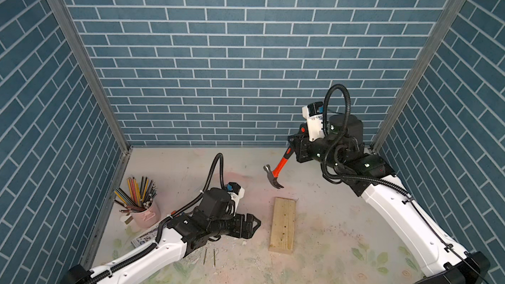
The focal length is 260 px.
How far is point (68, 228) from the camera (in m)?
0.861
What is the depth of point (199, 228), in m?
0.597
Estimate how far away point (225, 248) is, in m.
0.922
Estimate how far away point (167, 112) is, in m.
1.124
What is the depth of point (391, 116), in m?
1.118
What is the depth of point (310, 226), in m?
0.976
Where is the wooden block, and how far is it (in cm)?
(281, 240), 89.8 cm
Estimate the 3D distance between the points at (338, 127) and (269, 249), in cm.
52.7
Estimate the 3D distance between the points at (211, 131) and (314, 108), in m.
0.656
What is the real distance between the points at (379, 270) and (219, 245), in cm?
54.5
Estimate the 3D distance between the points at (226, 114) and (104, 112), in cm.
50.6
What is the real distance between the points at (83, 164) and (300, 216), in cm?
82.2
